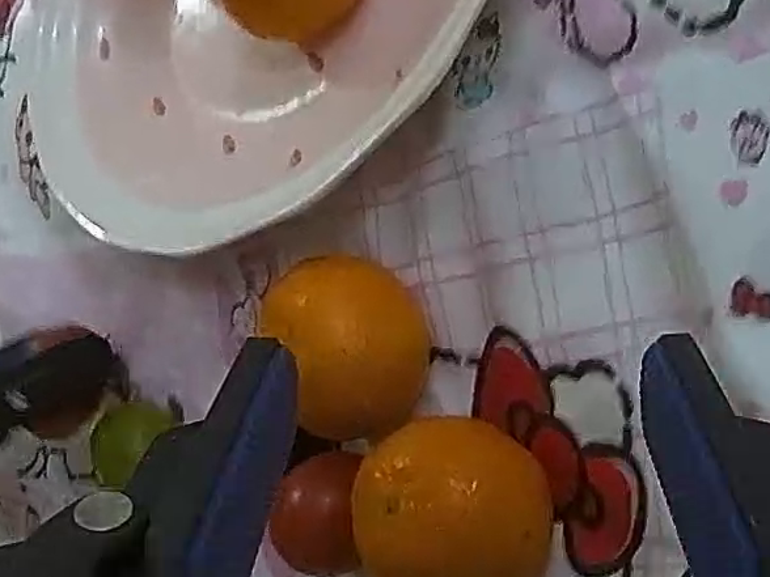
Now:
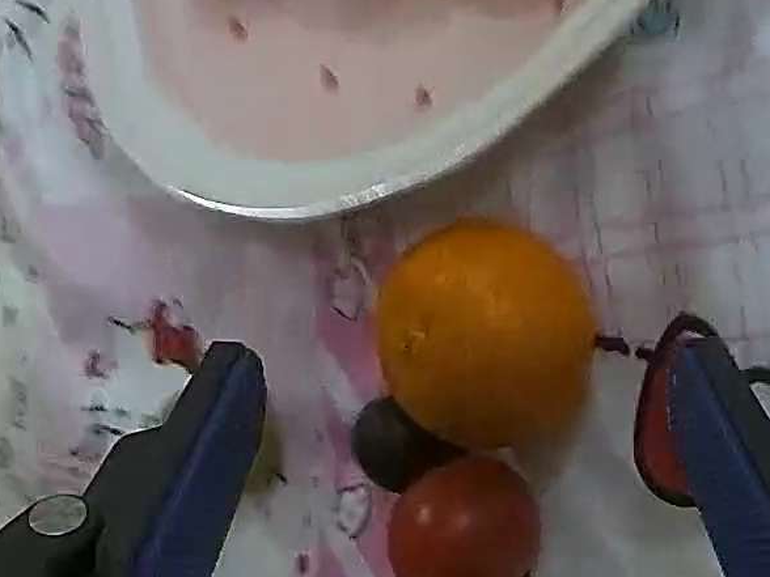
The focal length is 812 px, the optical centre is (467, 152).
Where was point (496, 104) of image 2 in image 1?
[342, 157]
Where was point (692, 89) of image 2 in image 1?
[498, 142]
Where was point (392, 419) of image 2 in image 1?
hidden
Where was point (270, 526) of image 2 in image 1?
hidden
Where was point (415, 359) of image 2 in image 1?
hidden
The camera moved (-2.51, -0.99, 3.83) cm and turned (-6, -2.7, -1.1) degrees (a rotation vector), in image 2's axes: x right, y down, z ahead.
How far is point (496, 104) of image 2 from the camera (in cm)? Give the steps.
Match in image 1: (342, 157)
Lens distortion: small
Without the rotation = (342, 157) rotated by (6, 2.7, 1.1) degrees = (381, 70)
Disparity in x = 381 − 496 = -115 px
Pixels from centre = 381 − 467 = -86 px
Depth = (focal length × move right − pixels from centre × move ahead) ÷ disparity = (812 × (-2.51) − (-86) × 3.83) ÷ (-115) = (-2038.12 − (-329.38)) ÷ (-115) = -1708.74 ÷ (-115) = 14.9 cm
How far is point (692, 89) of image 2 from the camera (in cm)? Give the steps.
Match in image 1: (498, 142)
Lens distortion: small
Without the rotation = (498, 142) rotated by (6, 2.7, 1.1) degrees = (538, 57)
Disparity in x = 538 − 692 = -154 px
Pixels from centre = 538 − 467 = 71 px
Depth = (focal length × move right − pixels from centre × move ahead) ÷ disparity = (812 × (-2.51) − 71 × 3.83) ÷ (-154) = (-2038.12 − 271.93) ÷ (-154) = -2310.05 ÷ (-154) = 15.0 cm
